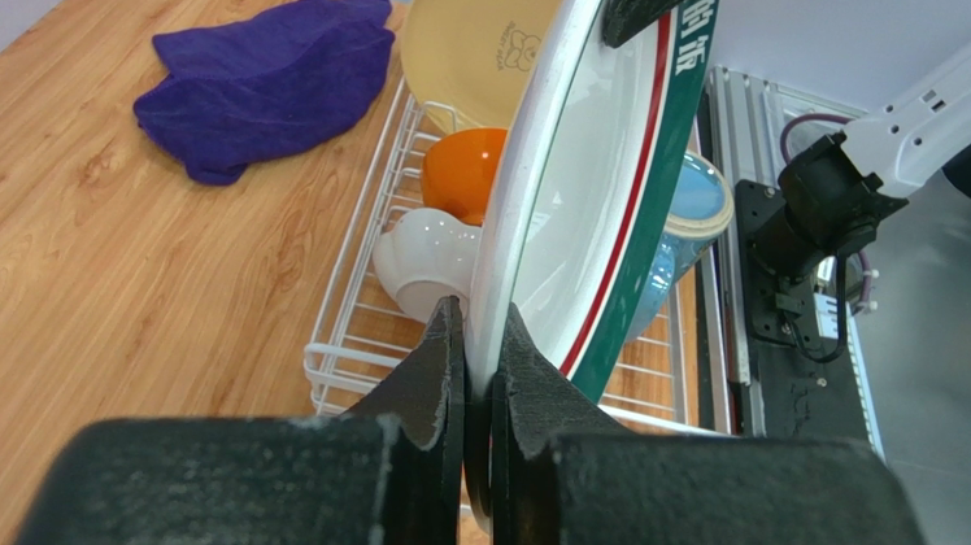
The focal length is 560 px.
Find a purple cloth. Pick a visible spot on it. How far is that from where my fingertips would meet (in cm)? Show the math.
Where the fingertips would meet: pixel (479, 316), depth ≈ 14.9 cm
Purple cloth: pixel (269, 86), depth ≈ 55.9 cm
Forward = object depth - fingertip depth = 55.9 - 14.9 = 41.0 cm
Right of the fingertips ≈ -21.4 cm
Down from the fingertips ≈ -17.9 cm
Straight-line distance = √(forward² + right² + down²) = √(41.0² + (-21.4)² + (-17.9)²) = 49.6 cm
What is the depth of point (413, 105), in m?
0.521
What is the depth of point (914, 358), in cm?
54.6
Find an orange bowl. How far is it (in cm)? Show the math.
Location: (461, 157)
Edge pixels: (447, 211), (470, 129)
Span in the image = √((470 - 447)² + (211 - 129)²) = 85 px
Real span ≈ 5.7 cm
Depth = focal length × real span / span in the image = 560 × 5.7 / 85 = 37.6 cm
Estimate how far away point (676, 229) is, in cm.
36.4
